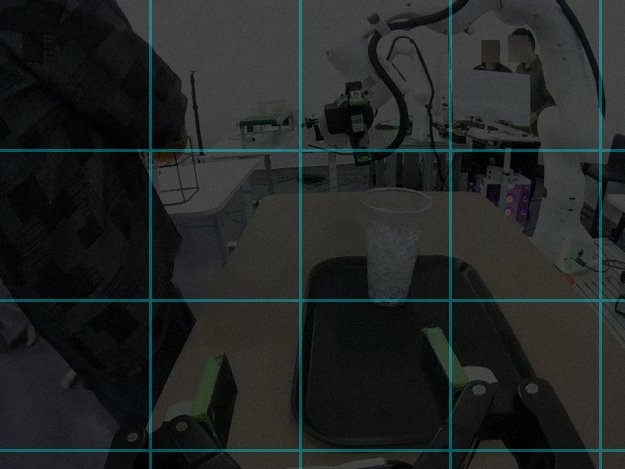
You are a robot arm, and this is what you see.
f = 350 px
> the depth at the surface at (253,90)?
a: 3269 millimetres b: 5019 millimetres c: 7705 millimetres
a
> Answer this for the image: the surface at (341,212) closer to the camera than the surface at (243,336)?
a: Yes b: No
b
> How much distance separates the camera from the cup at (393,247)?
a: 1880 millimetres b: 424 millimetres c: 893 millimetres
b
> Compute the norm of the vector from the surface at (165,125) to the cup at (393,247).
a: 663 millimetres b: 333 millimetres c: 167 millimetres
b
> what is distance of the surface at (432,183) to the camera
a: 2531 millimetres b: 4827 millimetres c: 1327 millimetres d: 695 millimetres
a
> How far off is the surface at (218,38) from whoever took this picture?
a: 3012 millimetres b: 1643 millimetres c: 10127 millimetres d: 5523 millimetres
a
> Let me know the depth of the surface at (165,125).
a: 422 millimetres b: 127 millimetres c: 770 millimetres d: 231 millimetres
a
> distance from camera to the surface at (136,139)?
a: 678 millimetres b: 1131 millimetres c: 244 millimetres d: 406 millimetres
d
